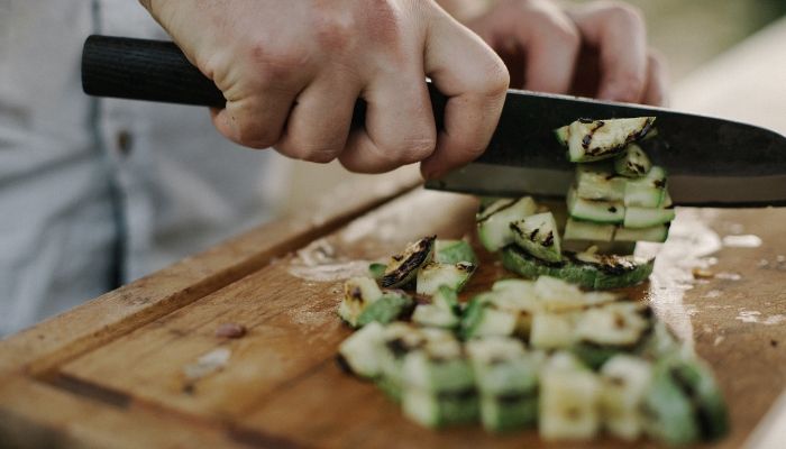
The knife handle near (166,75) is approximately 2 centimetres in width.
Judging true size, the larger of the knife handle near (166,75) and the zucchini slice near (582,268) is the knife handle.
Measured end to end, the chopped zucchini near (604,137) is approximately 3 centimetres.
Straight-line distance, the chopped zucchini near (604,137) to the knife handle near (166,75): 15 centimetres.
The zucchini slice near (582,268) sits 43 centimetres from the camera.
